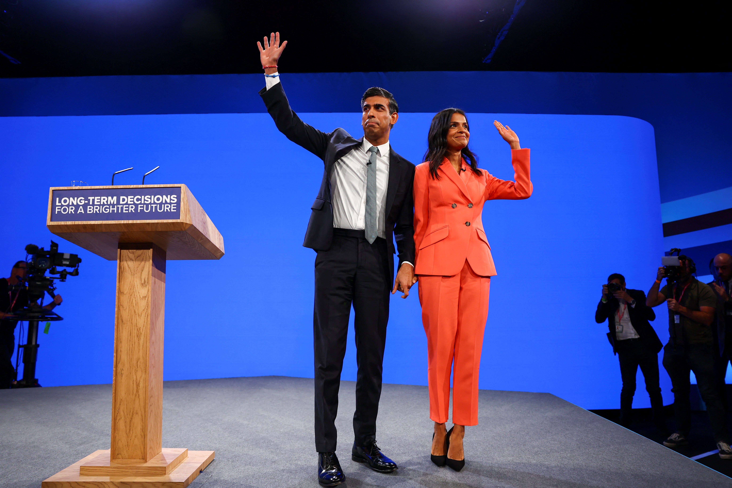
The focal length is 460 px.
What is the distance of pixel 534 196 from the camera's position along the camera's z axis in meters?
4.28

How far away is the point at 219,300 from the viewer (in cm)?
425

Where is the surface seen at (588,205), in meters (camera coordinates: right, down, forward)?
(2.07, -0.36, 4.25)

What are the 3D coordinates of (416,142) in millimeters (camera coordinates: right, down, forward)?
(484, -975, 4355)

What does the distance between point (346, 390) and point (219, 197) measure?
2.22m

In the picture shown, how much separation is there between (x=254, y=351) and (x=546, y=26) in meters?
4.26

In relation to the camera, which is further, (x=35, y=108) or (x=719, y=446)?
(x=35, y=108)

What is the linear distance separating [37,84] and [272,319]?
3791 mm

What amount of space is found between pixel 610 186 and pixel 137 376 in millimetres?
4238

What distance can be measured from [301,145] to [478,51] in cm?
368

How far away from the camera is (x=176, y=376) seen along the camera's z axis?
4191 millimetres

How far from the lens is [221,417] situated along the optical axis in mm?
2451

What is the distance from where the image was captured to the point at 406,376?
414cm

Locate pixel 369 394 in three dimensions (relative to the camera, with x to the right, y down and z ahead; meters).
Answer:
(0.01, 0.57, 1.72)

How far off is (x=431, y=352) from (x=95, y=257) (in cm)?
388

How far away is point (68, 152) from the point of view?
14.6 feet

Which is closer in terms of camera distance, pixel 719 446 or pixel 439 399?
pixel 439 399

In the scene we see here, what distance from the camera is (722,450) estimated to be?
2.79 meters

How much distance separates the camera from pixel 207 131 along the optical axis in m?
4.43

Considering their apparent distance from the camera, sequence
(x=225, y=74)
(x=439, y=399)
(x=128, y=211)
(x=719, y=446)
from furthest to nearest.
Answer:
(x=225, y=74) > (x=719, y=446) > (x=439, y=399) > (x=128, y=211)

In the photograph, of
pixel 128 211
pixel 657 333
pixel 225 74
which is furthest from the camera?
pixel 225 74

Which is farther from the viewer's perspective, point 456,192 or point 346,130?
point 346,130

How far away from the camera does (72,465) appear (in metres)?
1.48
